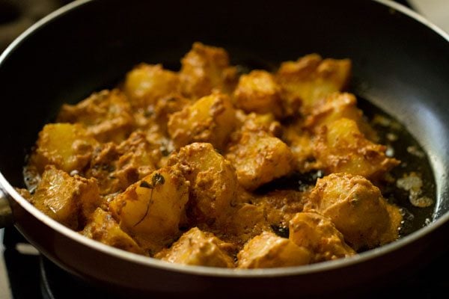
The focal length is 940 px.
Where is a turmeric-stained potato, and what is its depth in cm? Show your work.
Pixel: (355, 210)
Edge pixels: (316, 183), (396, 238)
Apparent span = √((396 - 316)² + (238 - 183)²) = 97 px
Real span ≈ 4.3 cm
Depth = focal length × real span / apparent span = 940 × 4.3 / 97 = 41.7 cm
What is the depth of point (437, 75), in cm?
50.4
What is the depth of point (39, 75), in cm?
51.3
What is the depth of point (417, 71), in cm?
51.4
